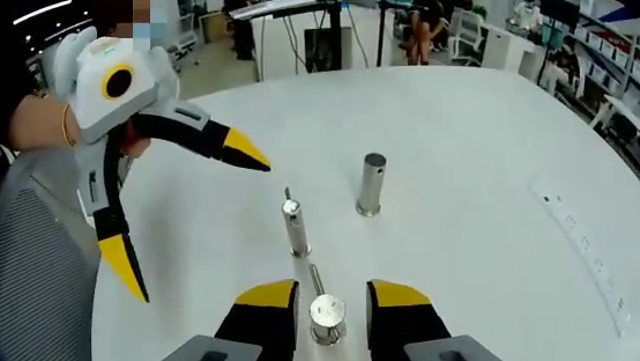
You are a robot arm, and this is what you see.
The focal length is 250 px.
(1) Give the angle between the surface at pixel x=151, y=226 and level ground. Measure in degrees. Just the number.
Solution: 0
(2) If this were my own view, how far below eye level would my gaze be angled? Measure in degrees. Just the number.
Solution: 45
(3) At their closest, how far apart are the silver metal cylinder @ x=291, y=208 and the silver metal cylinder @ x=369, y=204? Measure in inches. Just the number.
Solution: 2.5
